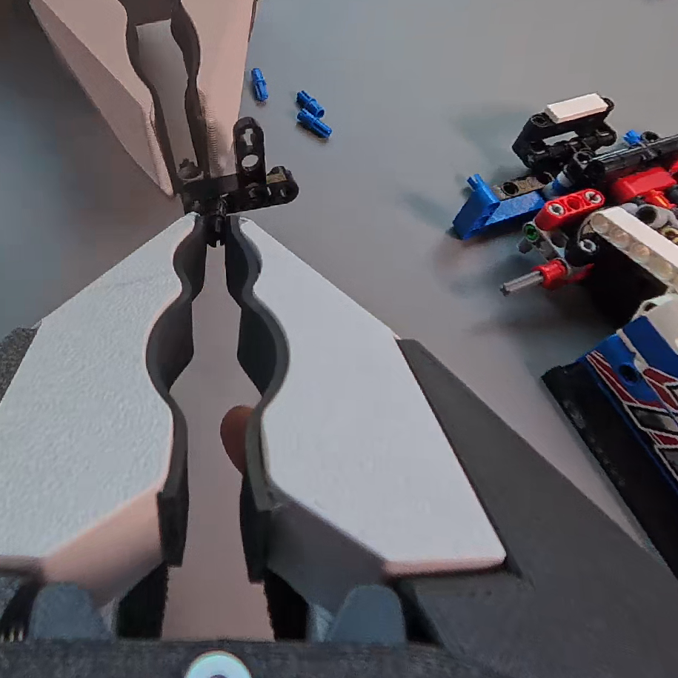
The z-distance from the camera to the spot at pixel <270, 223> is 0.223 m.
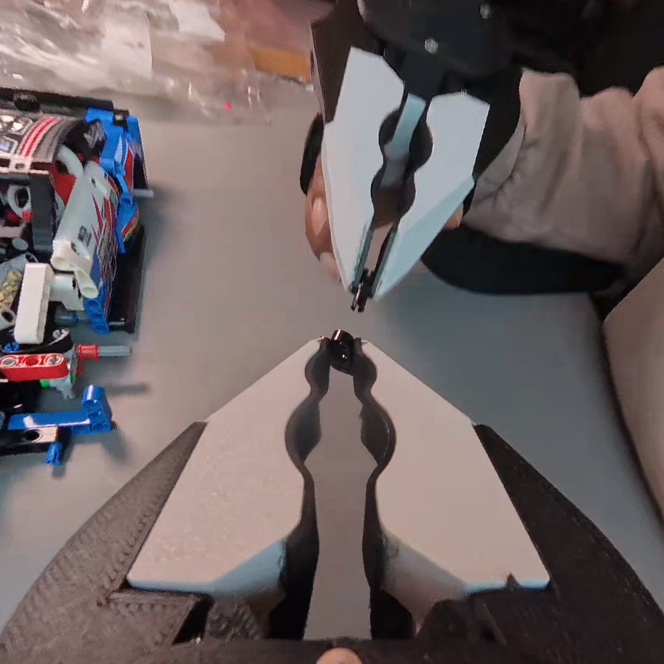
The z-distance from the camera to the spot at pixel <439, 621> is 0.053 m.
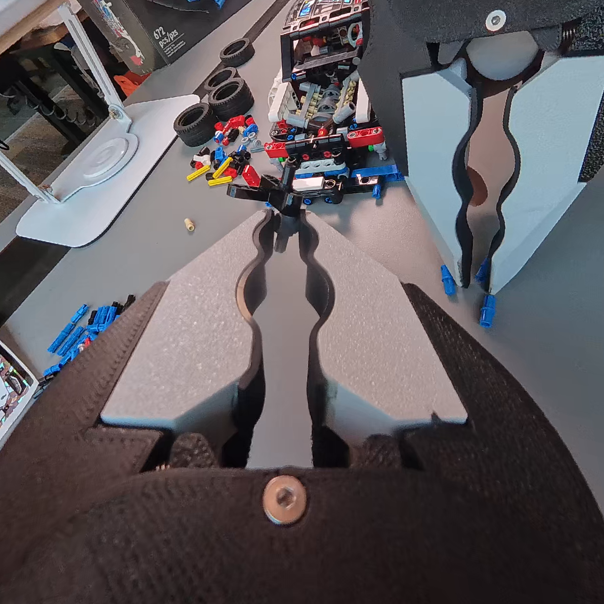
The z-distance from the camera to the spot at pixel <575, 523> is 0.058 m.
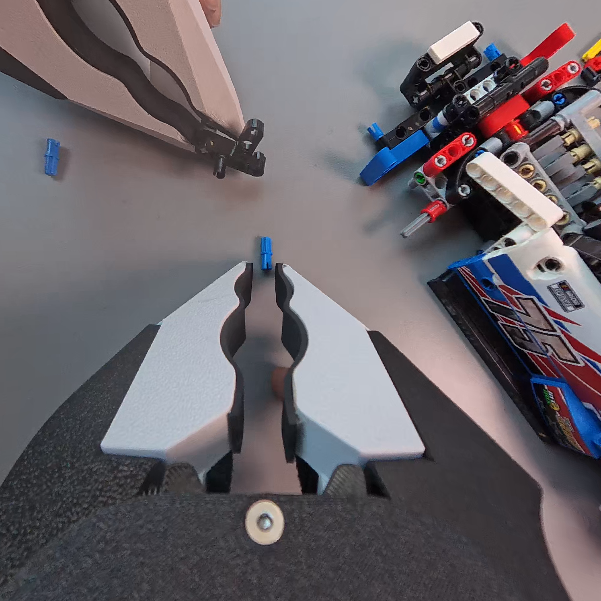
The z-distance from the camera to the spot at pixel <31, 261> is 0.134 m.
